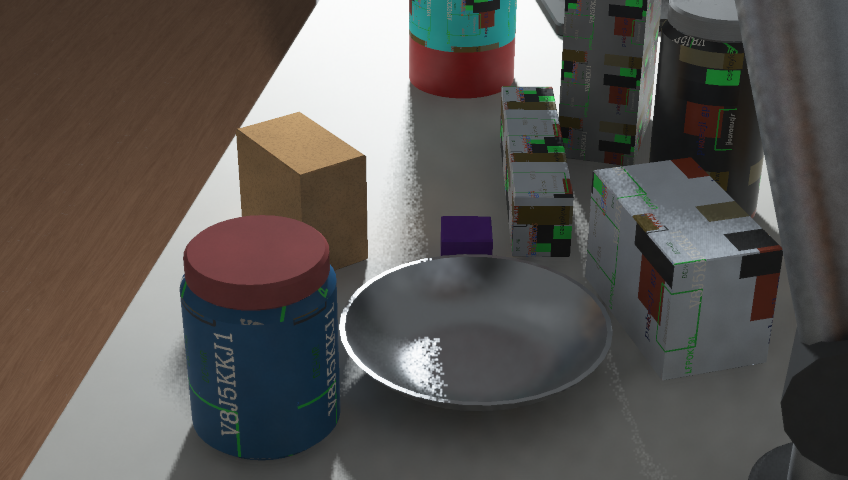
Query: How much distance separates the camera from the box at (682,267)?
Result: 0.768 metres.
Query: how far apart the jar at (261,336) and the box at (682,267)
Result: 0.235 metres.
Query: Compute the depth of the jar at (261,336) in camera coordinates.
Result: 0.695 metres.
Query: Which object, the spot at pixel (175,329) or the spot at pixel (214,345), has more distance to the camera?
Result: The spot at pixel (175,329).
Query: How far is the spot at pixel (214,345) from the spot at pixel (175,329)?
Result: 0.152 metres.
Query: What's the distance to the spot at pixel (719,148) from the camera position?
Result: 0.913 metres.
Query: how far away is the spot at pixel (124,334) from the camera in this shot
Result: 0.844 metres.
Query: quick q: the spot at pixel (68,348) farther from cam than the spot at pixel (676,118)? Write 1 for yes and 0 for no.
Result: 1
